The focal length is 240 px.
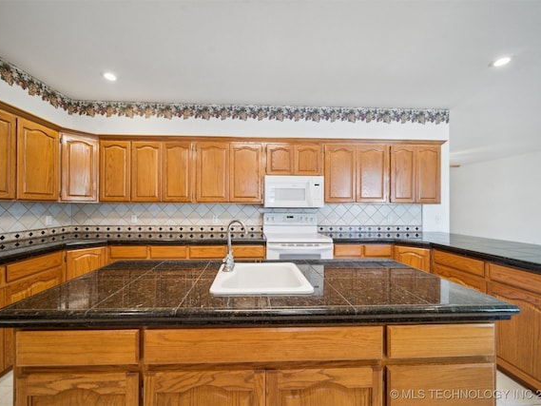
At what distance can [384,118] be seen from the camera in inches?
136

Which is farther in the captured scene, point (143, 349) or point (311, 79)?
point (311, 79)

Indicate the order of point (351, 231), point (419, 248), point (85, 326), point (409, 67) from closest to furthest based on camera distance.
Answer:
point (85, 326)
point (409, 67)
point (419, 248)
point (351, 231)

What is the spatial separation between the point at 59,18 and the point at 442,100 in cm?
391

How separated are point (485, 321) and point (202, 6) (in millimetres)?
2271

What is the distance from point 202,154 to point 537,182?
24.3 feet

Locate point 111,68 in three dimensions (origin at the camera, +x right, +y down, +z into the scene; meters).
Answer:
(-1.55, -1.30, 2.29)

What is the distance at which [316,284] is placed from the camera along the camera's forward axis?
46.0 inches

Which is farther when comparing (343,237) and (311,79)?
(343,237)

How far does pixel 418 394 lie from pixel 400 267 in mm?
701

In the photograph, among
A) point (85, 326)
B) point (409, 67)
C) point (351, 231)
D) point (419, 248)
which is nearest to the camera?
point (85, 326)

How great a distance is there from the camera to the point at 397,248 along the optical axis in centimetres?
297

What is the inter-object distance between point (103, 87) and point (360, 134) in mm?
3240

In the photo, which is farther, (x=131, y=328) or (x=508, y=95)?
(x=508, y=95)

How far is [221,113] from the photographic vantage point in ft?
10.6

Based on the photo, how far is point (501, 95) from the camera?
3004 mm

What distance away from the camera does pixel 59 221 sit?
9.59 ft

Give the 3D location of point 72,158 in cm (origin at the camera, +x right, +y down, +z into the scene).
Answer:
(-227, -51, 268)

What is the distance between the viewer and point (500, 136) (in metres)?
4.64

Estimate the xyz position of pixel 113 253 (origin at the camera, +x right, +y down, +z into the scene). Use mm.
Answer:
(-1803, 576, 2710)

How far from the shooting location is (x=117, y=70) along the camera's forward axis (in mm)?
2330

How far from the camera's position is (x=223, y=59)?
2.17m

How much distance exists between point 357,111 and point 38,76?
3726mm
